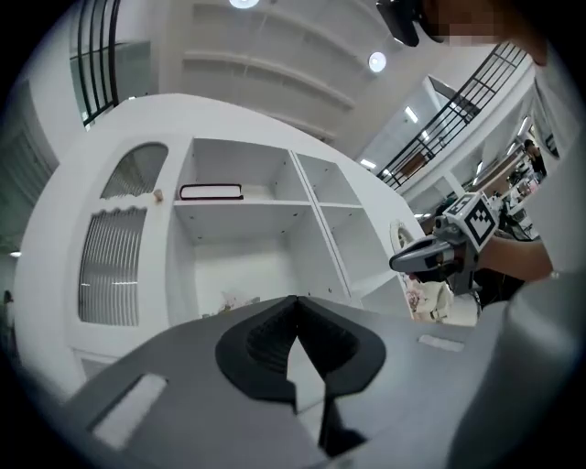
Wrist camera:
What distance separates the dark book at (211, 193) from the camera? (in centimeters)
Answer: about 31.8 centimeters
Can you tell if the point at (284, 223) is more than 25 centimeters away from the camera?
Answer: yes
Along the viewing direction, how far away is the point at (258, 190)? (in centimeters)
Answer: about 69.4 centimeters
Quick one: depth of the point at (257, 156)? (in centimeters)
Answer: about 54.9 centimeters
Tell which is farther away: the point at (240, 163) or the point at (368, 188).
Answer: the point at (368, 188)
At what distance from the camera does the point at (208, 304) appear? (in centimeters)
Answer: about 38.9 centimeters
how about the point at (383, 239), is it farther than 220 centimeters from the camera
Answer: no
